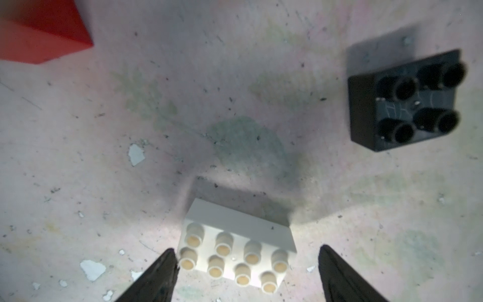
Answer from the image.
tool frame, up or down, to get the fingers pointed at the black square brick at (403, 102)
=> up
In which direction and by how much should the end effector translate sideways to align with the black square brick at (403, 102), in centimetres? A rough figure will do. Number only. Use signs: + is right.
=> +6
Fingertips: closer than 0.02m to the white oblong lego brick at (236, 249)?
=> Yes.
